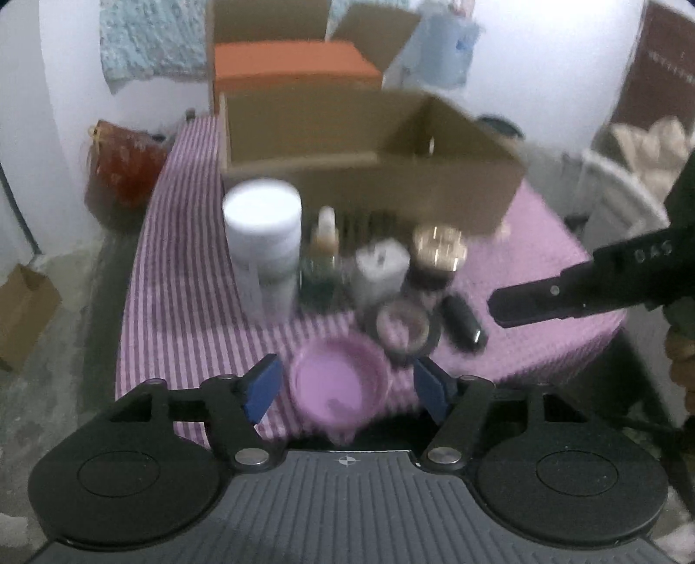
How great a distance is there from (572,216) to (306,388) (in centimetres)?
77.8

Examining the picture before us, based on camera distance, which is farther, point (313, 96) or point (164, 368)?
point (313, 96)

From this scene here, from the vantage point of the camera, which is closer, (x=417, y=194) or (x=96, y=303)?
(x=417, y=194)

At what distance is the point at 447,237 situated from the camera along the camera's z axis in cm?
29.8

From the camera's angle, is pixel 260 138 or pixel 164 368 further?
pixel 260 138

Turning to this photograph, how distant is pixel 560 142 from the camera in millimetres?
2032

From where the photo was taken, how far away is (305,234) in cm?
26.9

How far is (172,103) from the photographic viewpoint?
1.101 meters

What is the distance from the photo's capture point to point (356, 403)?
0.750 feet

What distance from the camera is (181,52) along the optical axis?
94.1 centimetres

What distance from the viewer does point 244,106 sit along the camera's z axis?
34.2 cm

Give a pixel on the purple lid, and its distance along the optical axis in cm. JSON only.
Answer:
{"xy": [339, 391], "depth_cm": 23.2}

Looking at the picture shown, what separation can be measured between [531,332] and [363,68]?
725 millimetres

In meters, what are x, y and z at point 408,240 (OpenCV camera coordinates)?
(0.059, -0.046, 0.322)

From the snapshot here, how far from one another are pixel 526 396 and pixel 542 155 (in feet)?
8.058

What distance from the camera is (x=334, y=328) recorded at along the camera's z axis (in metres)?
0.269

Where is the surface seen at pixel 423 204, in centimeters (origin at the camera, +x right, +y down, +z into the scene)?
(6.8, -7.5, 28.7)

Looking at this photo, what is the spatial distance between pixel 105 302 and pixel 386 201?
0.861 m
